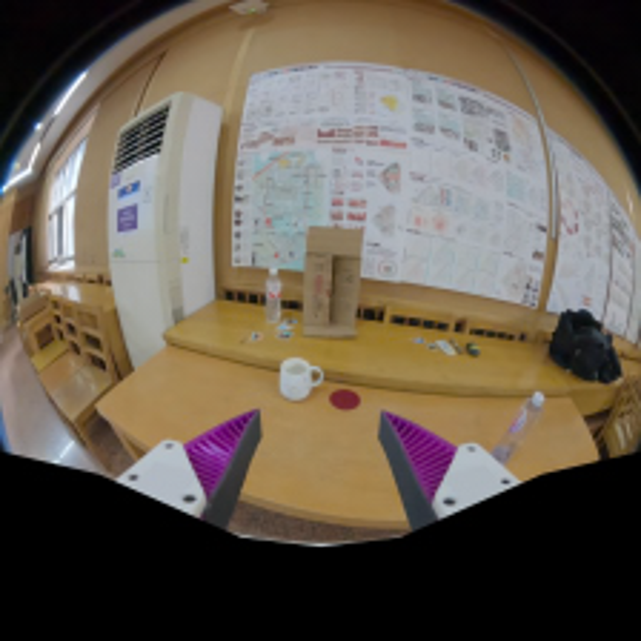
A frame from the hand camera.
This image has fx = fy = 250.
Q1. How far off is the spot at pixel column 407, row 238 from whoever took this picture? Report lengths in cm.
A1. 102.6 centimeters.

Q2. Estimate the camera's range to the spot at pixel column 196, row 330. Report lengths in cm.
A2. It's about 93.0 centimeters away.

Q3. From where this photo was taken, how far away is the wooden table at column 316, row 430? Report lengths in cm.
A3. 58.9 centimeters.

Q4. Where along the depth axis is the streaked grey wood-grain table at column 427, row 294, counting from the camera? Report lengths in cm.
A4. I don't see a streaked grey wood-grain table.

